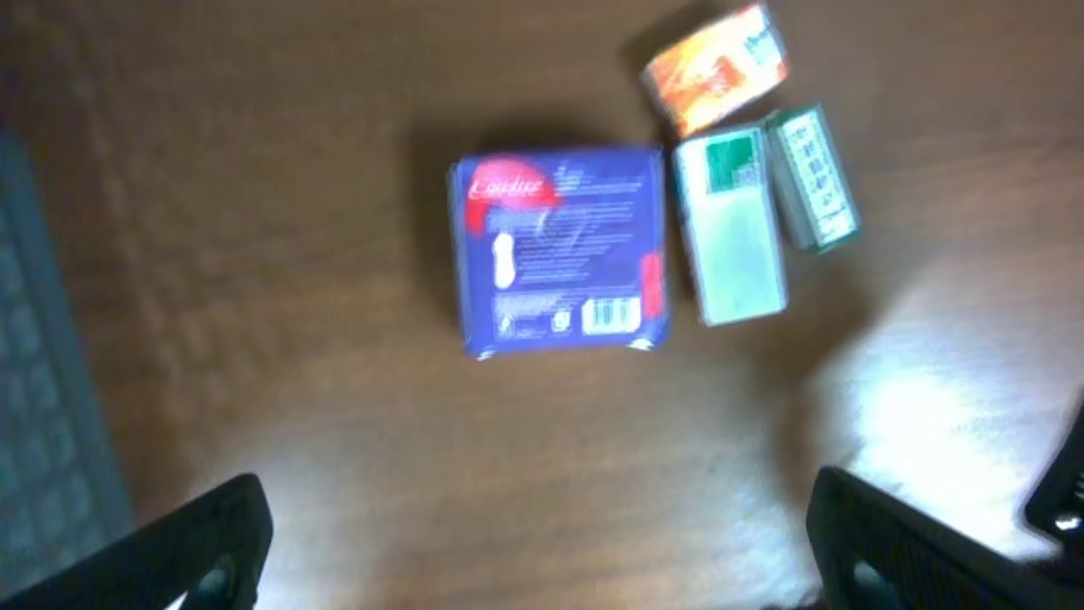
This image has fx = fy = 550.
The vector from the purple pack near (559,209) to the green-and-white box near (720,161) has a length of 117 mm.
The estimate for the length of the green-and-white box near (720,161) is 124 mm.
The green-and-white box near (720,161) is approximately 58 mm in width.
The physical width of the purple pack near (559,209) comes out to 122 mm.
